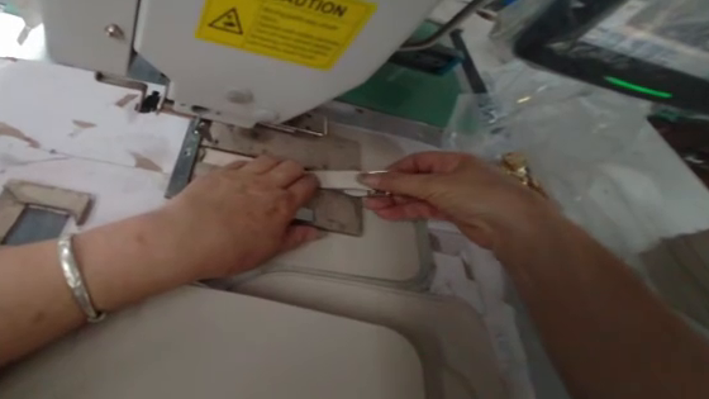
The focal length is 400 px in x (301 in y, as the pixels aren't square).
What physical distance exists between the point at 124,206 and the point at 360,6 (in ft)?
0.703

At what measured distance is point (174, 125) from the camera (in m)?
0.310

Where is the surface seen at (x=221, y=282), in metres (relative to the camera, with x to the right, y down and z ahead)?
(-0.087, 0.074, 0.267)

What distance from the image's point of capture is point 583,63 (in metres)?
0.341

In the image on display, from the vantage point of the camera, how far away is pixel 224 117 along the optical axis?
0.758 ft

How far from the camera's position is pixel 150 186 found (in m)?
0.270

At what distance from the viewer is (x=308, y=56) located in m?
0.169

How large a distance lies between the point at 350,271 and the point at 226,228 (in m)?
0.131

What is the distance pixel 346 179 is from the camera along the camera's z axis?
0.354 m

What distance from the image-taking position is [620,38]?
1.073ft

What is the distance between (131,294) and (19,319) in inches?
1.89

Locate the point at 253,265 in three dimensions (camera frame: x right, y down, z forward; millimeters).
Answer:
(-61, 53, 248)

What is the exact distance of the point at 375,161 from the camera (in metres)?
0.411

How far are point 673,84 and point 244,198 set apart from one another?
1.117 feet

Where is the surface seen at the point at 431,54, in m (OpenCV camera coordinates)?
(0.092, -0.238, 0.522)

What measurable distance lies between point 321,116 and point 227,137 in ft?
0.347

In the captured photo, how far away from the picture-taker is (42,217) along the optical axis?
22.0cm
